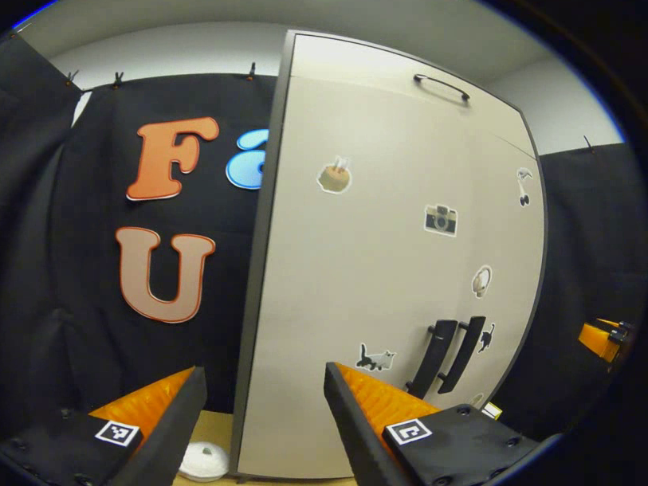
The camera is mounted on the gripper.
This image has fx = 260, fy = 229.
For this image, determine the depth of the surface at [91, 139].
Around 0.589 meters.
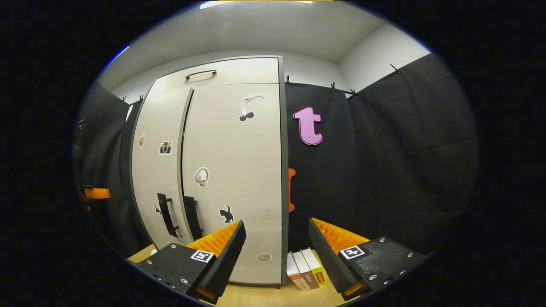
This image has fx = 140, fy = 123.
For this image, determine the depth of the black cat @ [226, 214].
Around 0.281 meters.
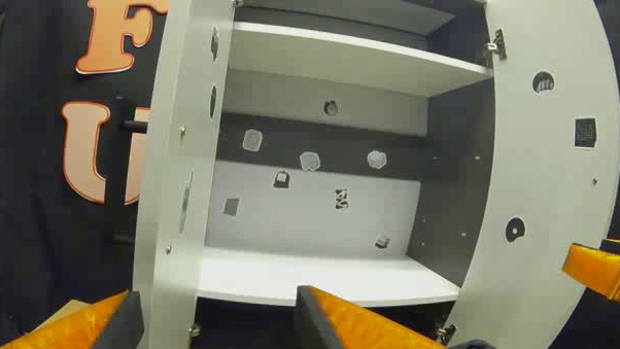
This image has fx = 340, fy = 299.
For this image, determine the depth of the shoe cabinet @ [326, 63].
Around 0.667 meters.
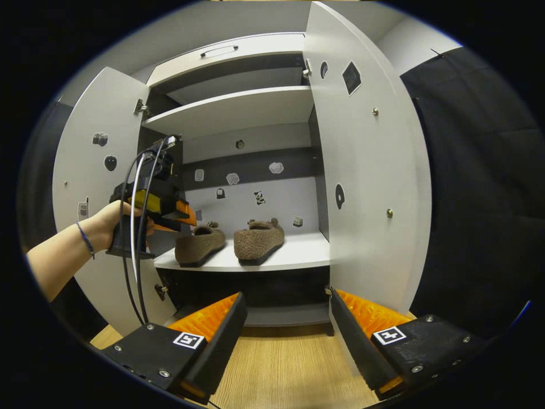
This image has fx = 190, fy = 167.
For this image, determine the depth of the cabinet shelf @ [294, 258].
Around 0.404 meters.
